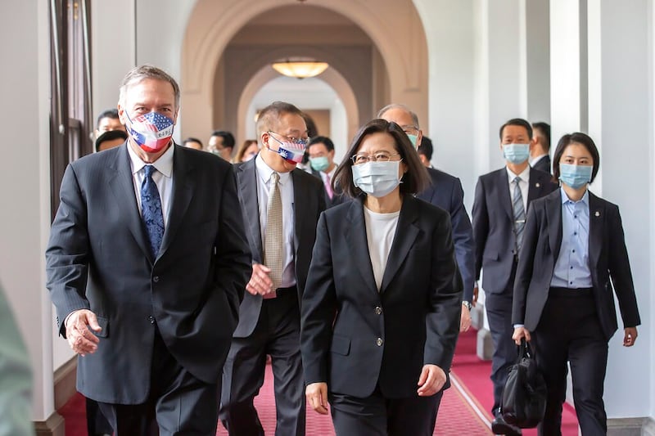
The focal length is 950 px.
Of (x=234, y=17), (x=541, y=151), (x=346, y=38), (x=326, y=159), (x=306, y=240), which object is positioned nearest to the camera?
(x=306, y=240)

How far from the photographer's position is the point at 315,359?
11.1ft

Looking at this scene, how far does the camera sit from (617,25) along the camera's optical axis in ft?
18.0

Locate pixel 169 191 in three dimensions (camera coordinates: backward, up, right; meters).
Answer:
(-3.40, 0.10, -0.56)

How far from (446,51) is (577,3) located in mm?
3779

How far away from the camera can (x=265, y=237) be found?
185 inches

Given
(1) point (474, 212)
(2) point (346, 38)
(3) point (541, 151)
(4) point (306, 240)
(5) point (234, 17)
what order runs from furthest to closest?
(2) point (346, 38), (5) point (234, 17), (3) point (541, 151), (1) point (474, 212), (4) point (306, 240)

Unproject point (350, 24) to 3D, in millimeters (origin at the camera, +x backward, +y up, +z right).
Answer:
(-19344, 3934, 456)

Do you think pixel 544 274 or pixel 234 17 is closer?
pixel 544 274

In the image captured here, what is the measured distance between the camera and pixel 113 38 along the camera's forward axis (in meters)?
8.73

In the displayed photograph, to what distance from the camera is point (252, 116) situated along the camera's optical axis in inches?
1387

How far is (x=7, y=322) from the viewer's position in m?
0.99

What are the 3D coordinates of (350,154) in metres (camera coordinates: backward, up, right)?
(-3.64, 0.24, 0.09)

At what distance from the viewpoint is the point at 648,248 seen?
18.1 feet

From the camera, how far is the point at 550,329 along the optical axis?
16.5 ft

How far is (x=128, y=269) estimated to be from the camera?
3.28m

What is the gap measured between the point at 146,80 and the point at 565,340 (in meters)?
2.73

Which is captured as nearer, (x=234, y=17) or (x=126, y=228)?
(x=126, y=228)

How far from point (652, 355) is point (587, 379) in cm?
90

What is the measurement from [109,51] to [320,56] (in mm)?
11728

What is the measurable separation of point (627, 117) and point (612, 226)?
863 millimetres

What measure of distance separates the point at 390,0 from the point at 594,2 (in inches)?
370

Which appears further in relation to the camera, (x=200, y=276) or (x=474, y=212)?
(x=474, y=212)
